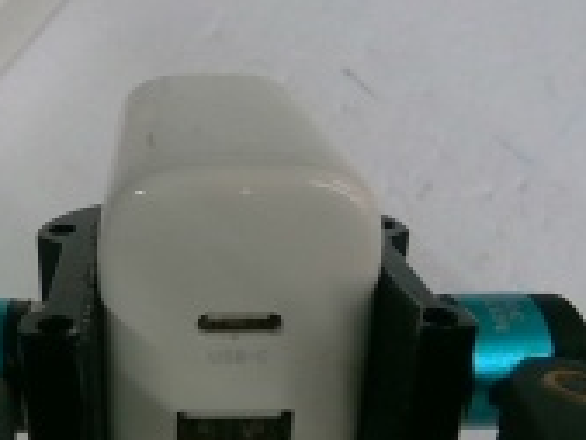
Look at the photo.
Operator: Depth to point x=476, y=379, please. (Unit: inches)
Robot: 3.5 in or so.
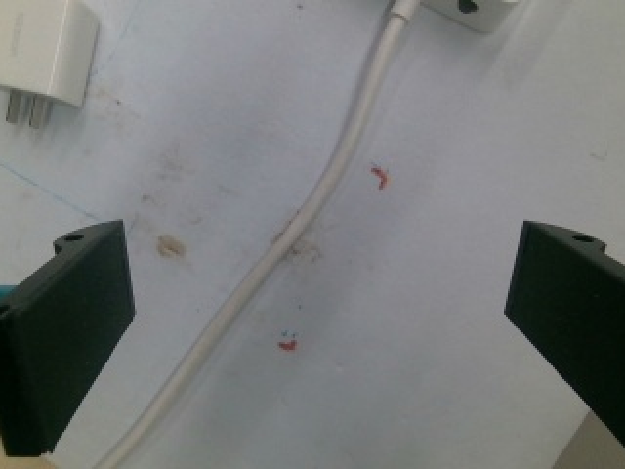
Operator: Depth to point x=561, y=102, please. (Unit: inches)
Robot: 8.3 in or so.
